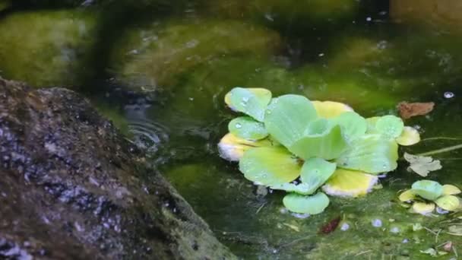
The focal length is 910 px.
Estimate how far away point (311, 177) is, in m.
0.702
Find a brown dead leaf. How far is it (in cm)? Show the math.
Position in the image: (414, 109)
Endpoints: (399, 110), (434, 106)
Size in the image = sqrt((434 - 399)^2 + (110 - 106)^2) = 35 px
Physical size ≈ 3.0 cm
Distance = focal length * physical size / size in the image = 910 * 3.0 / 35 = 78.0 cm
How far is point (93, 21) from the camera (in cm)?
94.0
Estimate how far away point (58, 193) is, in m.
0.542
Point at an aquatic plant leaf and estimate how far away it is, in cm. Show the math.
Position in the image: (370, 155)
Endpoints: (336, 160), (397, 152)
Size in the image = sqrt((397 - 336)^2 + (160 - 152)^2) = 62 px
Physical size ≈ 4.9 cm
Distance = focal length * physical size / size in the image = 910 * 4.9 / 62 = 71.9 cm
